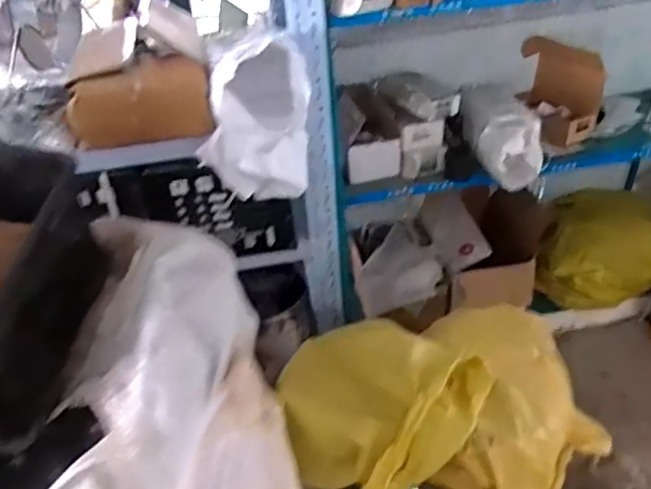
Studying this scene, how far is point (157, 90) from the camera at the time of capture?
4.107 feet

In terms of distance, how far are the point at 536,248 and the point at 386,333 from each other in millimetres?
731

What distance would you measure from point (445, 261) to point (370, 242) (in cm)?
28.7

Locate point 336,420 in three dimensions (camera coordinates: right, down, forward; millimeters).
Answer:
(24, 394, 1291)

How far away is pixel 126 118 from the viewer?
124.7 cm

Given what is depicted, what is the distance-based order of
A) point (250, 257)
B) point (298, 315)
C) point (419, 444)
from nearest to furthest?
point (419, 444)
point (250, 257)
point (298, 315)

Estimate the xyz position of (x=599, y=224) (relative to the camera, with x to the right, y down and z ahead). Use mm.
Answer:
(932, -67, 1957)

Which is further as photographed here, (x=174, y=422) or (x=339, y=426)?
(x=339, y=426)

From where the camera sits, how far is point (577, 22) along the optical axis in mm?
1648

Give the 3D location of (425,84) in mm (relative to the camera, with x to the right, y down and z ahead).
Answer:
(297, -476, 1708)

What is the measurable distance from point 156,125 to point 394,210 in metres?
0.984

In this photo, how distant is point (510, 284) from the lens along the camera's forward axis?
1790 millimetres

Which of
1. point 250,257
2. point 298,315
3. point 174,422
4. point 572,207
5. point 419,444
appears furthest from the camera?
point 572,207

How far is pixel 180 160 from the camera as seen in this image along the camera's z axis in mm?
1359

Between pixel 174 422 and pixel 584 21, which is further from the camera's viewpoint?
pixel 584 21

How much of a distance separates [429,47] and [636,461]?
4.157 feet

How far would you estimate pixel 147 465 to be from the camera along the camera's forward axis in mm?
641

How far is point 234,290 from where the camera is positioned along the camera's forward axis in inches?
35.93

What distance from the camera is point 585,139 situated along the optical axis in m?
1.683

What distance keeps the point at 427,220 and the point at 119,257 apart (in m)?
1.204

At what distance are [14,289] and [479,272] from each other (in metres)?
1.328

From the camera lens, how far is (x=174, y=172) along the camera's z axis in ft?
4.522

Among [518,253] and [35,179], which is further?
[518,253]
